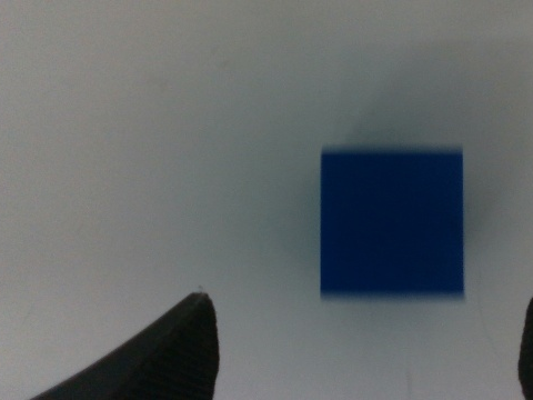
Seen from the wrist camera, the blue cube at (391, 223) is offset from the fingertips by 10 millimetres right.
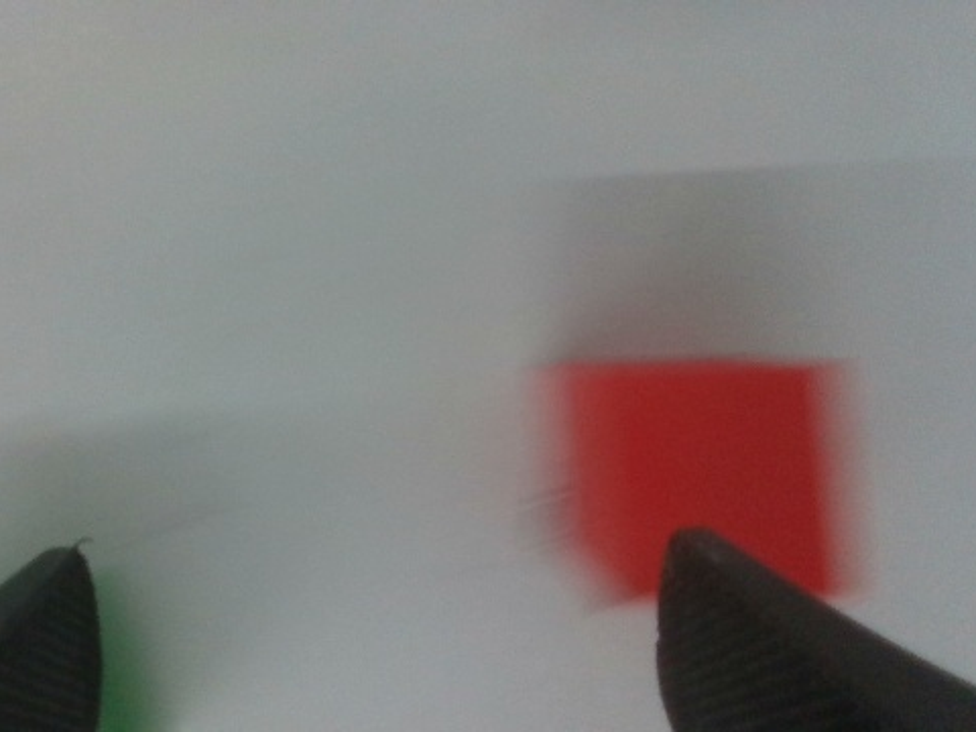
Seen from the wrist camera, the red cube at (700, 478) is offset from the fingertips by 65 millimetres right.
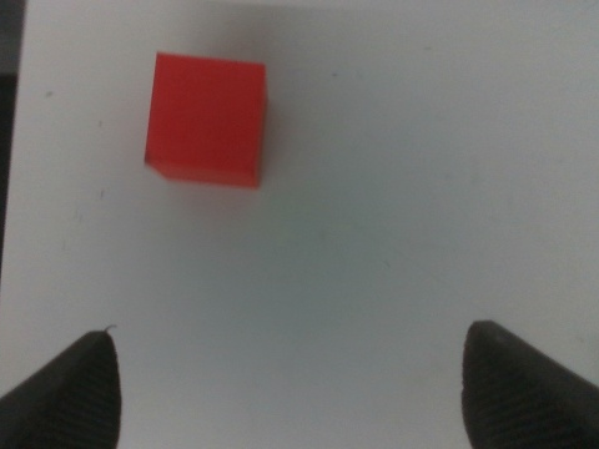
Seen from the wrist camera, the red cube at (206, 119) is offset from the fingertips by 33 millimetres left.
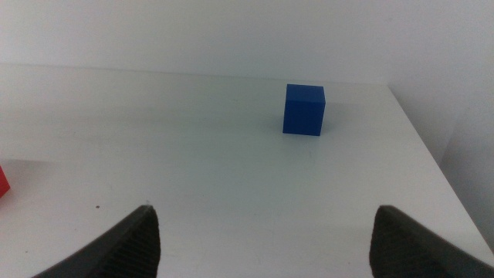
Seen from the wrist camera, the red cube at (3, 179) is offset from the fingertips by 252 millimetres left.
